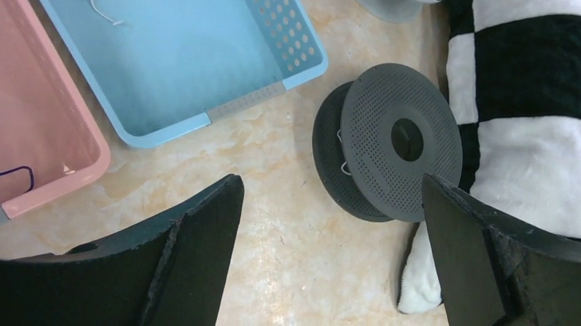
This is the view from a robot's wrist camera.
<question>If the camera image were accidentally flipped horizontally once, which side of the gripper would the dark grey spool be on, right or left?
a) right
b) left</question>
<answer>b) left</answer>
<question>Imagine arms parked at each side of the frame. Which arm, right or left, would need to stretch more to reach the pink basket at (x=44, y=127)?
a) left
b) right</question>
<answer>b) right</answer>
